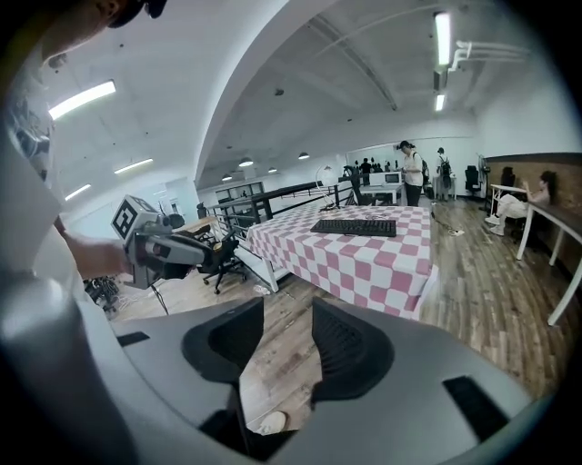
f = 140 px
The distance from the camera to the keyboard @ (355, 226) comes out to 2.2 feet.
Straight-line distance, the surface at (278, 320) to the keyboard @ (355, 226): 3.4 feet.
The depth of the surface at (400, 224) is 2.1 feet.
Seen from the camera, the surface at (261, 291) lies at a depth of 5.0 feet.
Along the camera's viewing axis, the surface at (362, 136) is 17.4 feet out.
